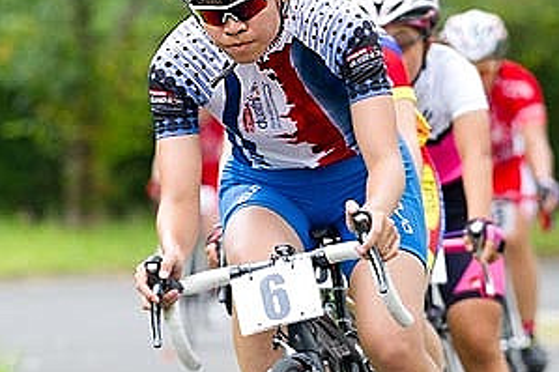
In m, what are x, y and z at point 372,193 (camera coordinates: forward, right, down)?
(11.49, 0.23, 0.02)

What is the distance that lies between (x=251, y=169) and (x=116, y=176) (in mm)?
61398

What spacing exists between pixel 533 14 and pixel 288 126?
6154 centimetres

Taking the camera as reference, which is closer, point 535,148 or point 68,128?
point 535,148

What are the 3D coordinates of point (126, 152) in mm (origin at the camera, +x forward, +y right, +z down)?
(72572, -2412, -529)

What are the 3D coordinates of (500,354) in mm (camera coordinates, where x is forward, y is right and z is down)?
(16042, 768, 585)

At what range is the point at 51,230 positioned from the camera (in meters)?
68.5

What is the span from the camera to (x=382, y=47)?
497 inches

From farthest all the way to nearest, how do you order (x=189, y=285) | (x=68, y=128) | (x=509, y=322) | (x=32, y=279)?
(x=68, y=128), (x=32, y=279), (x=509, y=322), (x=189, y=285)

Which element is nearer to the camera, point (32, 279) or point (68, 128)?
point (32, 279)

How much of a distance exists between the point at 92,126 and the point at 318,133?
57.8m

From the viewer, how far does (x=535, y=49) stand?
7380 centimetres

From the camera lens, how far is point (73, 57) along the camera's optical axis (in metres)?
68.8

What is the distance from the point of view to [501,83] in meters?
23.4

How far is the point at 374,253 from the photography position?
11.0m

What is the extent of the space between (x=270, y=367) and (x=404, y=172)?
648 mm

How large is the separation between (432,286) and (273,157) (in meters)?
4.07

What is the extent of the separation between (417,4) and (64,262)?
136ft

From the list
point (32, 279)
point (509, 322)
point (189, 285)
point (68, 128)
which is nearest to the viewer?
point (189, 285)

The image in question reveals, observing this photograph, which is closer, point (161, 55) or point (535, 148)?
point (161, 55)

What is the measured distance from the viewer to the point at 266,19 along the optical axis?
1166cm

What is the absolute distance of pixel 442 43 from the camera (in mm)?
16824

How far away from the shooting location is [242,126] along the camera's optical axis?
1234cm
